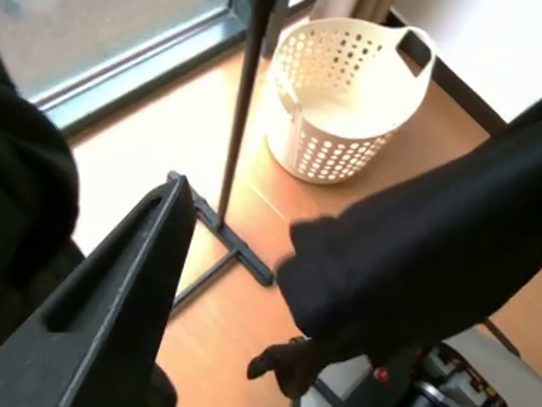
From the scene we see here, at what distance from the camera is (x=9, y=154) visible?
0.708 ft

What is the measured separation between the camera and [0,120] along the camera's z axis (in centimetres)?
22.7

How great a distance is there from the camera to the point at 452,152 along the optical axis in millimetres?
1538

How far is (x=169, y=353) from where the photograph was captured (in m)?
1.127
